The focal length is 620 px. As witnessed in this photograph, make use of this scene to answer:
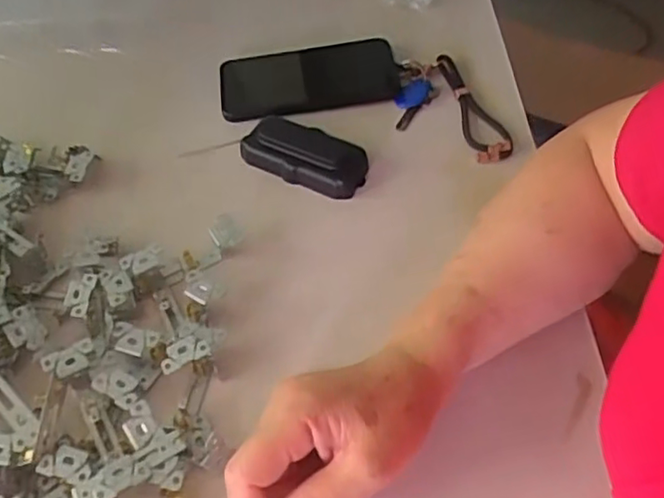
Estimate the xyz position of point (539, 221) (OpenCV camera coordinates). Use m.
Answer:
(0.135, -0.018, 0.410)

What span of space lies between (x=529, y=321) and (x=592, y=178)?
10.2cm

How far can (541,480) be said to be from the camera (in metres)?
0.378

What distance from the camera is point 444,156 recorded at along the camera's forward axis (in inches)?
21.17

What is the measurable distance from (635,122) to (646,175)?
5.3cm

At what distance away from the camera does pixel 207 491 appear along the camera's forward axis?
373 millimetres

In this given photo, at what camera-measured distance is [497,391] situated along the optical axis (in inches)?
15.92

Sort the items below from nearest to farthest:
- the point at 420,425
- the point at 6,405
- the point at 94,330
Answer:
the point at 420,425 → the point at 6,405 → the point at 94,330

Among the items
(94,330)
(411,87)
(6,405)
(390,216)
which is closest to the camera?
(6,405)

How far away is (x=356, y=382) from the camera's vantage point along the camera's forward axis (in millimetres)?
346

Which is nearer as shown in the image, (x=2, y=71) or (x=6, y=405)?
(x=6, y=405)

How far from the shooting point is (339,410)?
0.330 metres

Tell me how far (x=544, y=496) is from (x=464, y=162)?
273mm

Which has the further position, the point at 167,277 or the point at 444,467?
the point at 167,277

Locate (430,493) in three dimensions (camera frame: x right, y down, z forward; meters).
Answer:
(0.057, 0.142, 0.366)

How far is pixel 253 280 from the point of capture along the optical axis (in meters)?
0.468

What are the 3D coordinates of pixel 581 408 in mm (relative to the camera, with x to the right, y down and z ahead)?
(160, 102, 405)

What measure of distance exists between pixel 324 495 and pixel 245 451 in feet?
0.152

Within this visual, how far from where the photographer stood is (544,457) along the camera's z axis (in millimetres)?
387

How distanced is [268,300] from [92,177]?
0.198 meters

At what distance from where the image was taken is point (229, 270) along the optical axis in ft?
1.537

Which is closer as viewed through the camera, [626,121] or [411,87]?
[626,121]

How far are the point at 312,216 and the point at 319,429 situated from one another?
228 millimetres
